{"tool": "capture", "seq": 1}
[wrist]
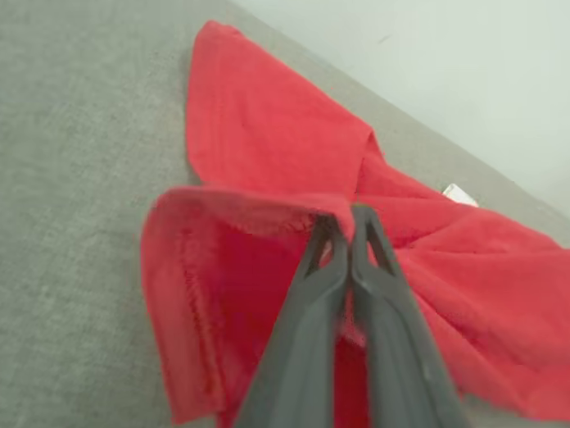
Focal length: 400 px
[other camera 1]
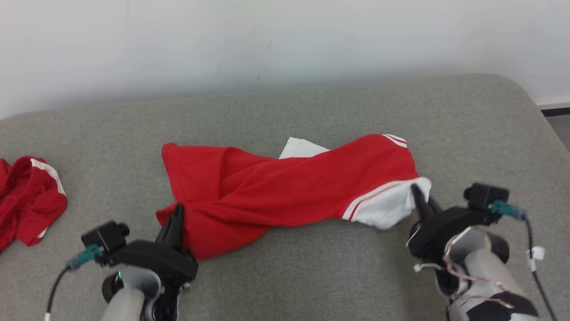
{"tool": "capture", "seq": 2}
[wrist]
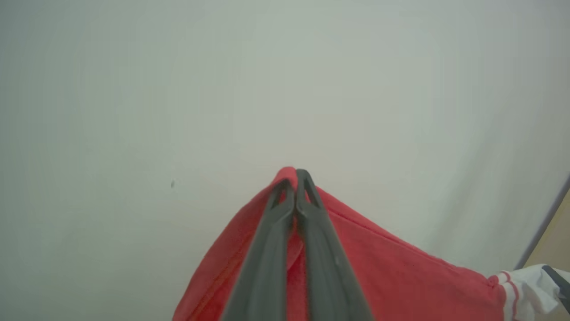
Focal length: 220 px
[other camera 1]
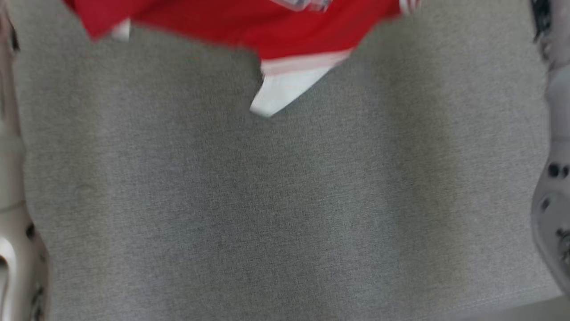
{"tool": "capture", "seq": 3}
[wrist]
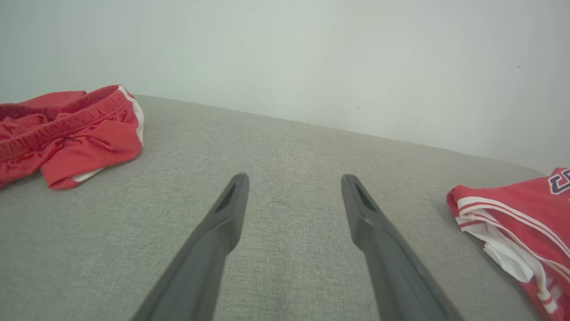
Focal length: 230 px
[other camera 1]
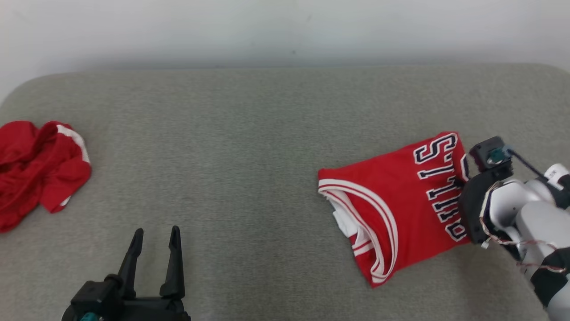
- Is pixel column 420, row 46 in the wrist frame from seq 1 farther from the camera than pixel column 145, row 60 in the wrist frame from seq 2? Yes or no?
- Yes.
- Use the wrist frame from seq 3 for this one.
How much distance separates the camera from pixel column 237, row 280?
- 16.4 centimeters.
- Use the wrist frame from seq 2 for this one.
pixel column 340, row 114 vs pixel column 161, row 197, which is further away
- Pixel column 340, row 114.
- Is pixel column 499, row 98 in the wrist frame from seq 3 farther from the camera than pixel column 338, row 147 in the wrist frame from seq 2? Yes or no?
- Yes.
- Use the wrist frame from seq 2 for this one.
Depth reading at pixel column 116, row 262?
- 28.8 centimeters.
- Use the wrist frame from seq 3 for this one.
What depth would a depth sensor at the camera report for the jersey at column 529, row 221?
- 20.7 centimeters.
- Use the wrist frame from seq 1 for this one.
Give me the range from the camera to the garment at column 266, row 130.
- 21.4 centimeters.
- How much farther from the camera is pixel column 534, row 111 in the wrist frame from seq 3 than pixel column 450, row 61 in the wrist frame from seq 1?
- 10.2 centimeters.
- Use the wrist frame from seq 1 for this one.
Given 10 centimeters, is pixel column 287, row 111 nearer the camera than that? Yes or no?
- No.
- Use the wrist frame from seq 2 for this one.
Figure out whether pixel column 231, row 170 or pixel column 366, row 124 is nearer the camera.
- Pixel column 231, row 170.
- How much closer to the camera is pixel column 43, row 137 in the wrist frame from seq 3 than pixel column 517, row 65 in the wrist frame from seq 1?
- 31.6 centimeters.
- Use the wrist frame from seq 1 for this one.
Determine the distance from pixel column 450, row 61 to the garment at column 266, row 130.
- 42.8 centimeters.
